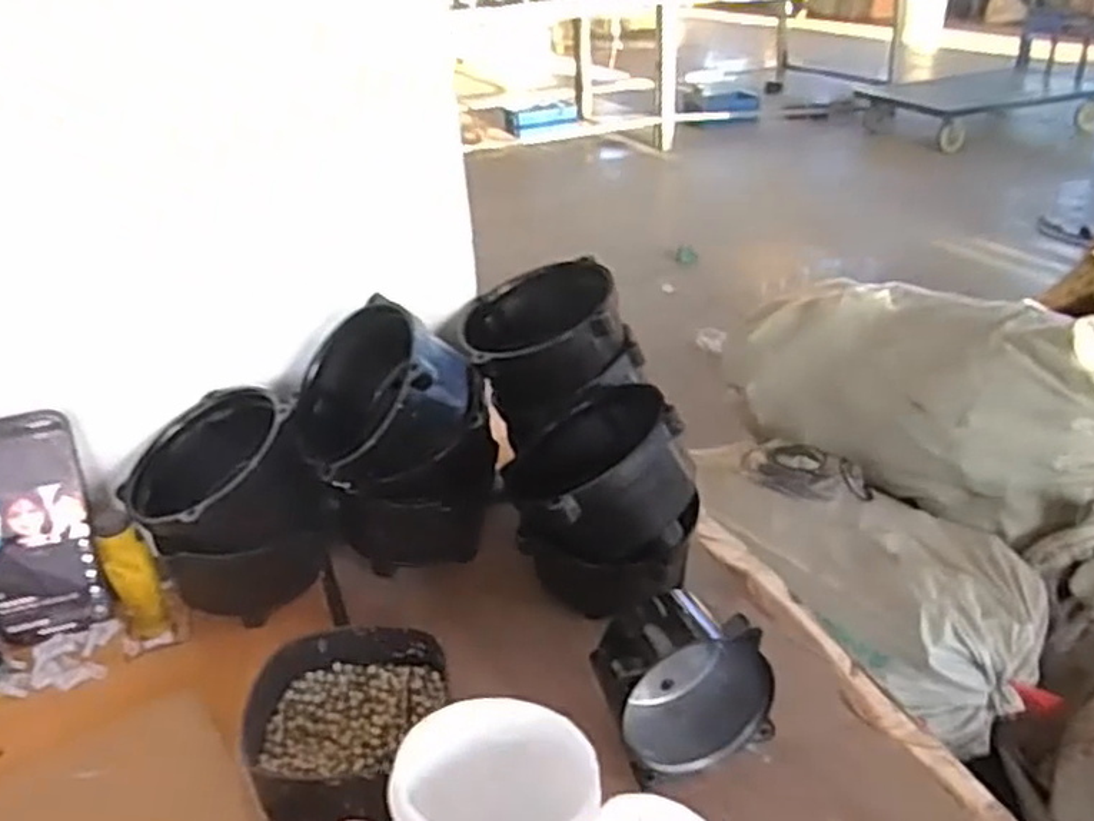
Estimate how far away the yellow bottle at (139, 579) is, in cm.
65.4
